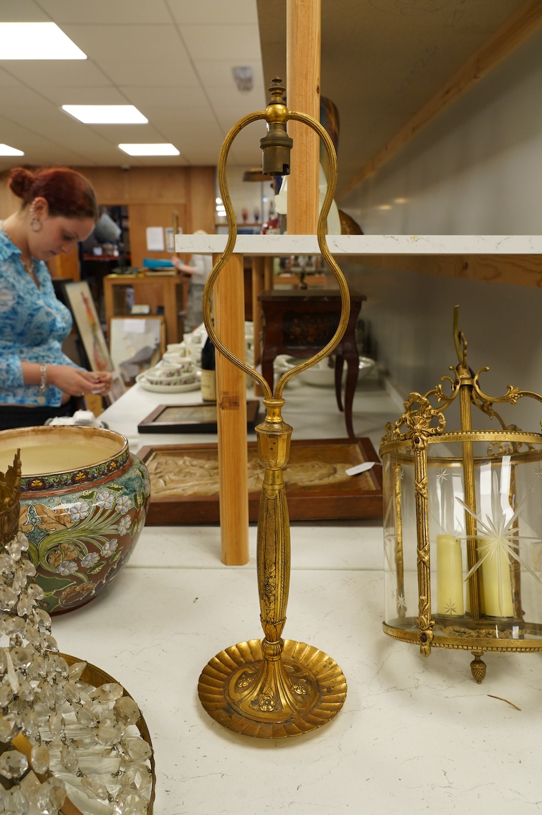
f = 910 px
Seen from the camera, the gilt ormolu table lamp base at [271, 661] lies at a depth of 95 centimeters.
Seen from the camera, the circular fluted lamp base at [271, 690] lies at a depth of 95 centimeters.
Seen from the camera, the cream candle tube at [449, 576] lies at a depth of 99 centimeters.
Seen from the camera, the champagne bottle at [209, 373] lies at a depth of 229 centimeters.
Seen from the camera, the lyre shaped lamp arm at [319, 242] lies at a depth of 88 centimeters.
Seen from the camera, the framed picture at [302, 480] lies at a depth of 156 centimeters.
